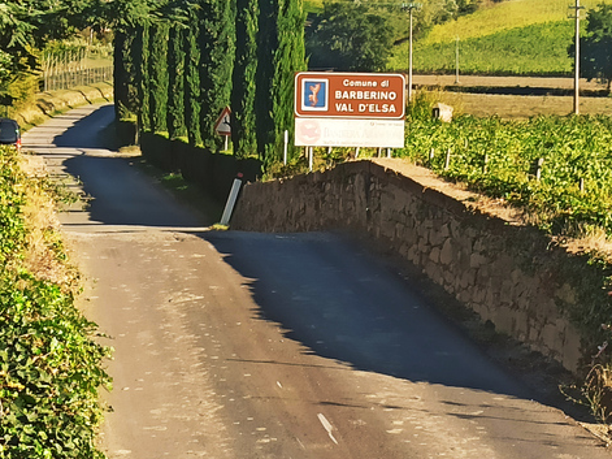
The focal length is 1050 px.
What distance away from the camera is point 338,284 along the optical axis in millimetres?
13741

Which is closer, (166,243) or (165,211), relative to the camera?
(166,243)

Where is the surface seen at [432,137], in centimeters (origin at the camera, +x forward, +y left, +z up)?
(3503, -416, 305)

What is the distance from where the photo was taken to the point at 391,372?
399 inches

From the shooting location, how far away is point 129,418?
8.67 metres

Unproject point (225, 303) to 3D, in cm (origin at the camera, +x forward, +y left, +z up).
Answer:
(1261, 96, -89)

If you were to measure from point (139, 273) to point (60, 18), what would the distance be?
19.4 ft

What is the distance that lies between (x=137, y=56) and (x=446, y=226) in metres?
40.5

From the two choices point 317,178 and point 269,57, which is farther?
point 269,57

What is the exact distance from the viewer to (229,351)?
1060cm

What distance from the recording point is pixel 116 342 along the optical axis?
10.8 metres

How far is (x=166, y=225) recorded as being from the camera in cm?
2996

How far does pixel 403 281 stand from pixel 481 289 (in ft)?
6.73

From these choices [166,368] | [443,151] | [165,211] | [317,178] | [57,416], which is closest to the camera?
[57,416]

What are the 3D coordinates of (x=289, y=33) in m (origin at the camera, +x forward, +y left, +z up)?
(29.57, 0.47, 5.53)

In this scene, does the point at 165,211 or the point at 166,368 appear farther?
the point at 165,211

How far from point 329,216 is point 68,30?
5.81 metres

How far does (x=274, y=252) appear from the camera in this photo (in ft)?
52.4

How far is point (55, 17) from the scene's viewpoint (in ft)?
58.6

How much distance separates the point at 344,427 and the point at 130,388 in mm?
2095

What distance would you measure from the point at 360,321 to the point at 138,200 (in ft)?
80.3

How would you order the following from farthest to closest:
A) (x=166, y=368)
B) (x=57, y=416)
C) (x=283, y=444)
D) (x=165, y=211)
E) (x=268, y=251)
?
(x=165, y=211)
(x=268, y=251)
(x=166, y=368)
(x=283, y=444)
(x=57, y=416)

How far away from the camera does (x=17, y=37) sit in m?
16.7
